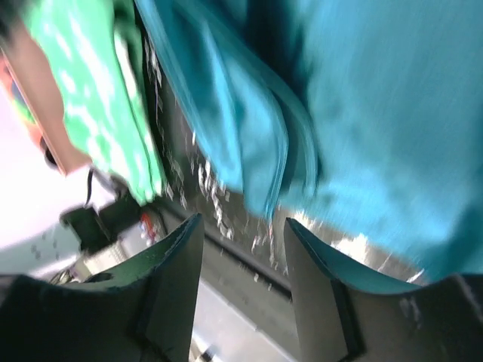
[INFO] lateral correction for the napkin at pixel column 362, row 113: right by 6.6 cm
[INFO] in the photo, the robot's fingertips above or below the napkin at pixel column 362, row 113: below
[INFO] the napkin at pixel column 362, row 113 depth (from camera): 16.0 cm
